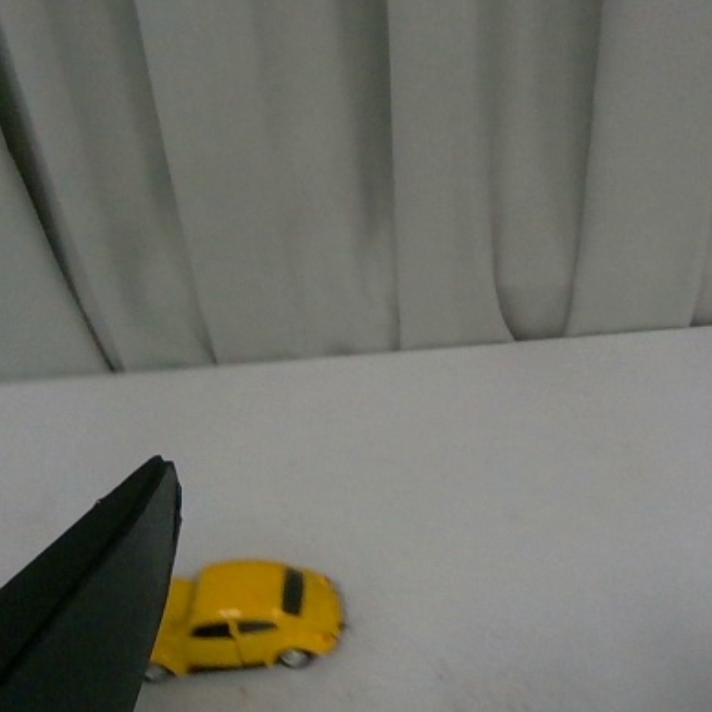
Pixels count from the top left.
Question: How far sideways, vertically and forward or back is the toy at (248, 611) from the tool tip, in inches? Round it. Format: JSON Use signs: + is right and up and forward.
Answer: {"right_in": -3, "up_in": -9, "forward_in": 6}

